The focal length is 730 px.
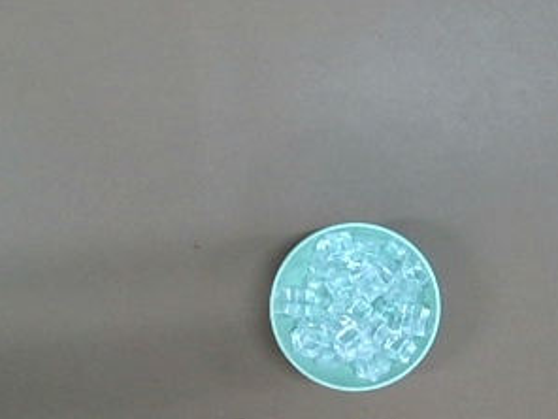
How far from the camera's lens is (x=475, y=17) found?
591 millimetres

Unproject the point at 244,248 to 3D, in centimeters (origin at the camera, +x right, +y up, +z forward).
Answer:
(-2.8, -3.2, 62.6)

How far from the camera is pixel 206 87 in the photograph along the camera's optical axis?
0.62 m

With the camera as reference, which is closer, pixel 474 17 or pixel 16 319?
pixel 474 17

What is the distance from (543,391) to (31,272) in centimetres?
45.2

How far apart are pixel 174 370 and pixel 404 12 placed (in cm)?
36.2

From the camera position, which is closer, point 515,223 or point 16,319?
point 515,223

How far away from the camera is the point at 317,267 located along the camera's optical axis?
1.913 feet

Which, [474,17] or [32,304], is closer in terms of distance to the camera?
[474,17]

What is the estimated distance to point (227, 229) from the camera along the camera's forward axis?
62.6 cm

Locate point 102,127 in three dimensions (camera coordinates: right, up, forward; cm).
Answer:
(-14.6, 6.9, 62.8)

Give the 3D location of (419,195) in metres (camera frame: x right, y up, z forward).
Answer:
(0.119, 0.012, 0.609)

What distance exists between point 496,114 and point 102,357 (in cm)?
39.5

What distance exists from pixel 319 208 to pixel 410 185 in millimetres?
79

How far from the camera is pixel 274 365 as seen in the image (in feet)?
2.08

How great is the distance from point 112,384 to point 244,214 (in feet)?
0.61

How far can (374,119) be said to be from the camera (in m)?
0.61

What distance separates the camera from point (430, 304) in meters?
0.57

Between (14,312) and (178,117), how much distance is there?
0.719ft

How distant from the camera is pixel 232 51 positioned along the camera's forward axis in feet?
2.01

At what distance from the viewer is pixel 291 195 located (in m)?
0.62
